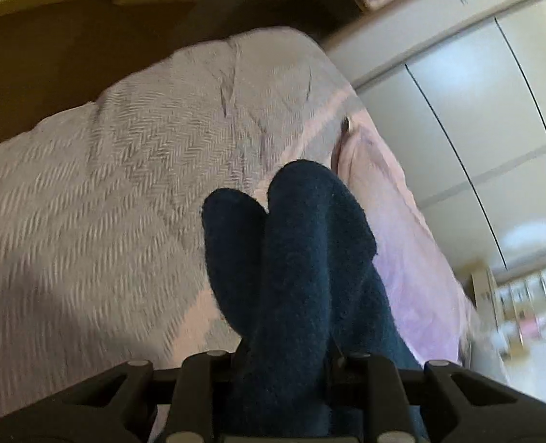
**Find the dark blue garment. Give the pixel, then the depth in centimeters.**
(292, 280), 10.6 centimeters

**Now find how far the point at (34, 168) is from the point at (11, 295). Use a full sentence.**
Measured in 3D, the distance from the point at (11, 295) to the point at (34, 168) is 12.5 centimeters.

